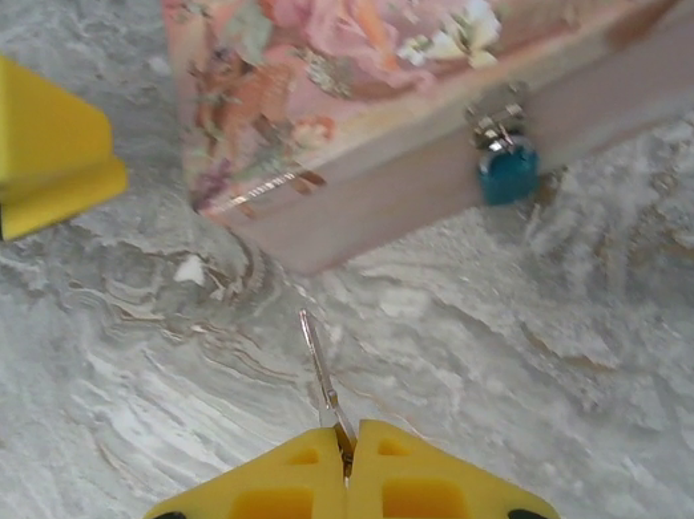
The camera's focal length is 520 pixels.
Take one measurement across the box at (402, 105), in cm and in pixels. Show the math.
Physical size ≈ 22.5 cm
Endpoints: (180, 105), (689, 105)
Size in pixels = 689 - 180 = 509 px
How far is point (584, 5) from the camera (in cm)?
16.9
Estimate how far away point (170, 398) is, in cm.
28.3
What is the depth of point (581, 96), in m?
0.194
